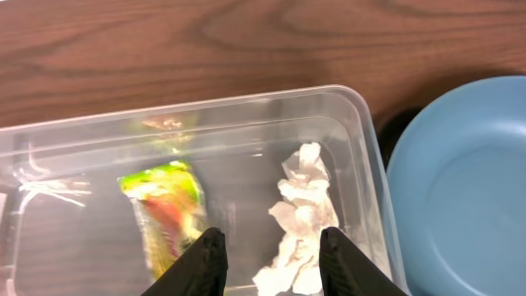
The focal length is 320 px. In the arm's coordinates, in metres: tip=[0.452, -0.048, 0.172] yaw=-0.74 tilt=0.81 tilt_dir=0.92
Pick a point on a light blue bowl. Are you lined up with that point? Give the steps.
Light blue bowl: pixel (485, 169)
Spot straight below the gripper: (285, 246)
Error right in the image ≈ 0.163 m
Error up in the image ≈ 0.060 m
Image right, in the arm's axes = (cos(yaw), sin(yaw)) = (cos(-0.74), sin(-0.74)) = (0.738, -0.674)
Image up, in the arm's axes = (-sin(yaw), cos(yaw)) = (0.674, 0.738)
Move = error right * image right + error up * image up = 0.163 * (0.738, -0.674) + 0.060 * (0.674, 0.738) = (0.161, -0.066) m
Goal = tip + move = (0.452, -0.048) + (0.161, -0.066) = (0.613, -0.114) m
Distance to move = sqrt(0.161^2 + (-0.066)^2) = 0.174 m
Lined up (within 0.02 m)? 0.174 >= 0.02, so no
